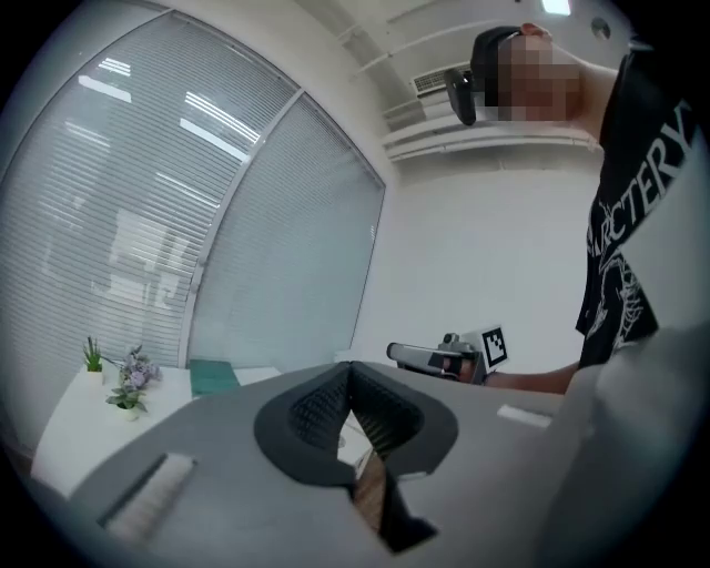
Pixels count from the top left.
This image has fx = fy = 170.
depth of the spot at pixel (288, 153)
Use mm.
Somewhere near 733 millimeters.

Estimate the distance from the camera to the green book at (212, 376). Use mm.
426 millimeters, roughly.

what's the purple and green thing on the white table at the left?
it's a small potted plant with purple flowers.

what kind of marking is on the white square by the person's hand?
a black and white fiducial marker pattern

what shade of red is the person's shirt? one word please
black

Distance of the spot at pixel (407, 135) relative to the green book at (212, 376)? Use mm.
Roughly 2131 millimeters.

